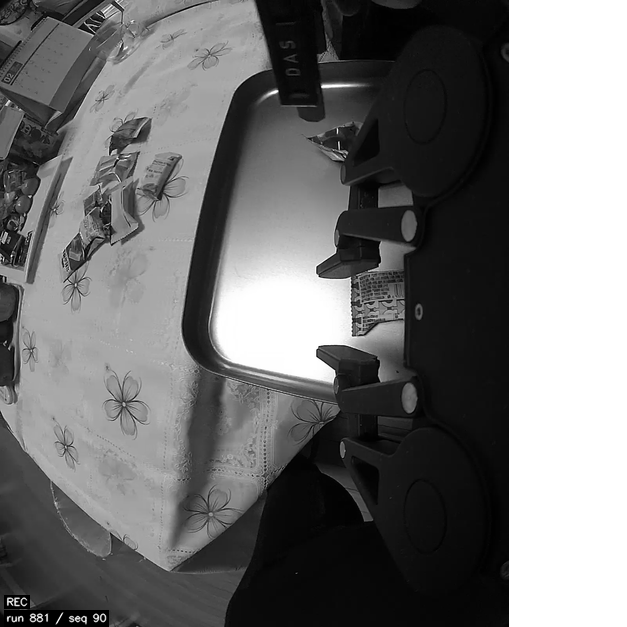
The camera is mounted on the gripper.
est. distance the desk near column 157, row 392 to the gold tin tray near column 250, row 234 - 18.4 cm
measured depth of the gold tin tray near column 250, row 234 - 25.5 cm
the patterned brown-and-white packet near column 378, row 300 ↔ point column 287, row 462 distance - 21.7 cm
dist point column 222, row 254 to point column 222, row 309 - 5.0 cm
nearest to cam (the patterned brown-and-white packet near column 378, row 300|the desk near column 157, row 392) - the patterned brown-and-white packet
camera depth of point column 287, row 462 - 30.3 cm
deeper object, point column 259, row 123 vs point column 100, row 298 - point column 100, row 298
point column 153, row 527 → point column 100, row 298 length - 30.1 cm
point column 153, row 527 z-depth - 27.7 cm
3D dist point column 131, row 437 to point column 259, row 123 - 37.6 cm
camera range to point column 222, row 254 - 26.2 cm
